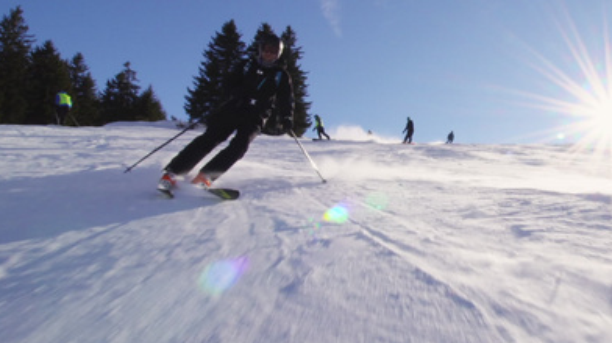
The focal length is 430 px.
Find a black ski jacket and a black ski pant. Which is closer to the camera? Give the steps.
Black ski jacket: at (261, 94), depth ≈ 403.3 cm
Black ski pant: at (211, 142), depth ≈ 365.8 cm
Depths: 365.8 < 403.3
Answer: black ski pant
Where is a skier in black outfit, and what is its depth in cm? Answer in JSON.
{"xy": [239, 117], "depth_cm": 385.5}
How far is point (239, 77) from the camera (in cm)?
405.7
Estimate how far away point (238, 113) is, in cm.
385.1
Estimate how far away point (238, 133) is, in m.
3.831
